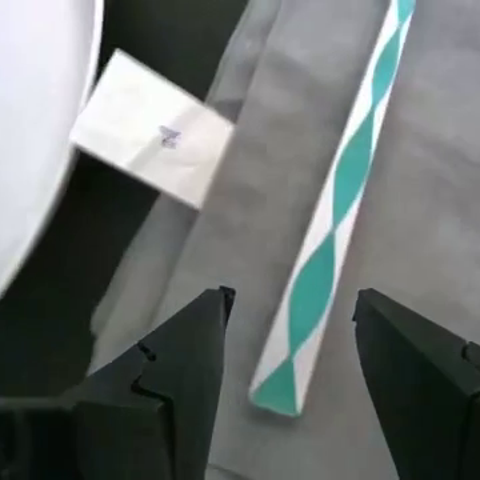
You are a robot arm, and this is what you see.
**Wedging a spacer between the white tag near x=152, y=127 and the teal-and-white handle near x=335, y=200, should it be placed just left or right of the teal-and-white handle near x=335, y=200 in the image?**
left

**Would pushing the teal-and-white handle near x=335, y=200 away from the white tag near x=152, y=127 send it rightward in this image?**
yes

**Suppose the image is rotated 180 degrees. Which of the white tag near x=152, y=127 or the teal-and-white handle near x=335, y=200 would end up nearer the bottom edge?**
the white tag

